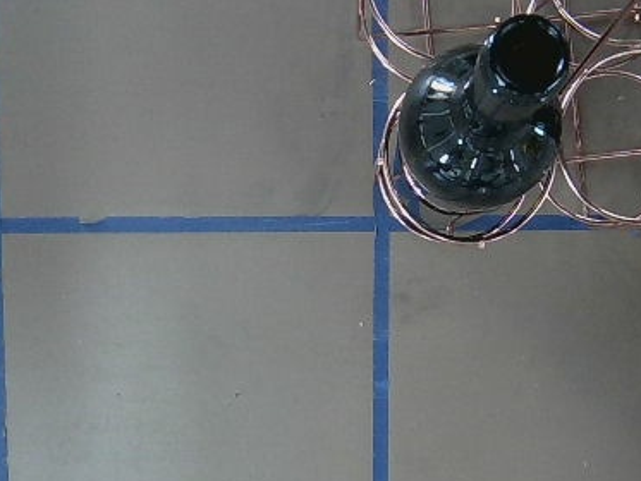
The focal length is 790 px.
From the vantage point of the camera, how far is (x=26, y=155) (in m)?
0.52

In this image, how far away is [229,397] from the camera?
0.51 meters

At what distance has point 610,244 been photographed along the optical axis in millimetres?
498

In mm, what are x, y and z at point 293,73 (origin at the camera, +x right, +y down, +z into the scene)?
(-17, -104, 506)

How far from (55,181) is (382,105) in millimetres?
210

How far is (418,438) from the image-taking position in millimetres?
506

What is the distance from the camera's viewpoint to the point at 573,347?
19.67 inches

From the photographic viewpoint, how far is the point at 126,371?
515mm

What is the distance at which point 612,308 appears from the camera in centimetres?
49.8

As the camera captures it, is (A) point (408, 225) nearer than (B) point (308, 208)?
Yes

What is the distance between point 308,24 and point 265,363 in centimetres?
21.5

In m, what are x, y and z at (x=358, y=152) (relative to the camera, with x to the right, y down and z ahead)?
(0.024, -0.056, 0.505)

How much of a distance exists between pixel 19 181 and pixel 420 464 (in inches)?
12.25

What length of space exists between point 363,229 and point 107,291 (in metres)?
0.17

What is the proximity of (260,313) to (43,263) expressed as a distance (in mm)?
139

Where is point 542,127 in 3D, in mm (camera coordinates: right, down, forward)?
(92, -47, 327)

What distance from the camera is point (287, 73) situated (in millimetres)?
506

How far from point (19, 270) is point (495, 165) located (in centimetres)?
32.6

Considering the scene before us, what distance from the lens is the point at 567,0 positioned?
1.632 ft

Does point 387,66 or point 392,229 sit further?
point 392,229
